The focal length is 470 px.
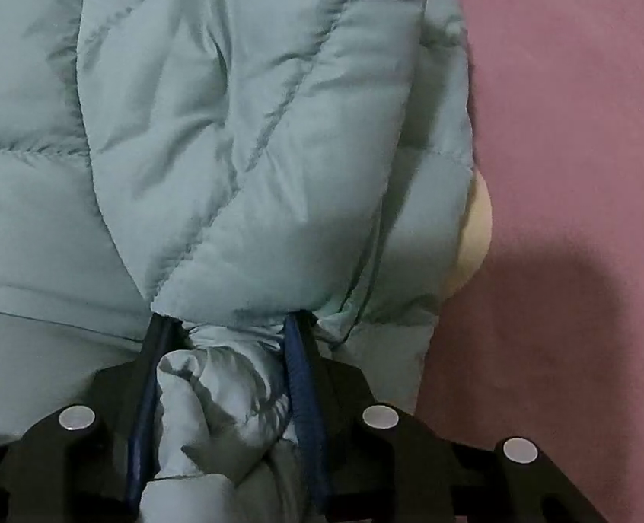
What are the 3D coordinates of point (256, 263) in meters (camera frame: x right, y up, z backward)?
(-0.014, -0.001, -0.098)

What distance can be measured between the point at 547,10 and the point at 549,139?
12.7 cm

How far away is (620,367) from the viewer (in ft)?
0.422

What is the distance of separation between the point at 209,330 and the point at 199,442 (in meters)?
0.033

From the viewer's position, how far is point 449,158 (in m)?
0.133

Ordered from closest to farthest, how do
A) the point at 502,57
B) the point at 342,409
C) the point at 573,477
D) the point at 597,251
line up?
the point at 342,409
the point at 573,477
the point at 597,251
the point at 502,57

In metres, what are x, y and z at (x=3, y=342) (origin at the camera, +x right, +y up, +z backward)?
(-0.076, -0.022, -0.093)

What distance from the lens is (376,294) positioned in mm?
115

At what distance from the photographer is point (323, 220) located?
9.7 centimetres

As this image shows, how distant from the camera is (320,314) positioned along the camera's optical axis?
0.358ft

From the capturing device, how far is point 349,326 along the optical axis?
11.1 cm

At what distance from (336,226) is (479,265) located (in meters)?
0.067

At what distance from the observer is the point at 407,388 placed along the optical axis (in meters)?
0.111

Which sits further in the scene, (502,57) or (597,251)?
(502,57)

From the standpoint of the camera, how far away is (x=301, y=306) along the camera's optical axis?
0.348 feet

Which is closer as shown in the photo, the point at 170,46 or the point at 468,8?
the point at 170,46

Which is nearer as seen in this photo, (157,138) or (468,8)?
(157,138)

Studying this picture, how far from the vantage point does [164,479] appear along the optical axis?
67 mm

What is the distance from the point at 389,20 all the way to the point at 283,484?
0.326ft

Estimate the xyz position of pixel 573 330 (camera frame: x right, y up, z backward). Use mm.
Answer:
(83, -23, -134)

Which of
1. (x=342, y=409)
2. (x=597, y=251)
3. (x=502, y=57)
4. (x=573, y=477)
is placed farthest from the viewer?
(x=502, y=57)

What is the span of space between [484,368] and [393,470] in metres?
0.069
